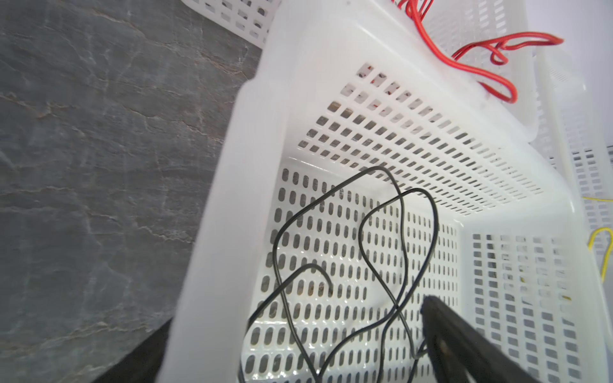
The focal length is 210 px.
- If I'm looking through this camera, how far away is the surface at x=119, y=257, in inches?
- 4.8 inches.
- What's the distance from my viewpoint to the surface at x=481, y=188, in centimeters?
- 19.8 centimeters.
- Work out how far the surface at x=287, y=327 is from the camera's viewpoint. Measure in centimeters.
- 16.0 centimeters.
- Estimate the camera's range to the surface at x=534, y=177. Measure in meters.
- 0.174 meters.
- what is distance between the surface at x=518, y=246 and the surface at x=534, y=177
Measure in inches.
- 3.5 inches.
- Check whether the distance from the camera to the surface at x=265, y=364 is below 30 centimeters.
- Yes.
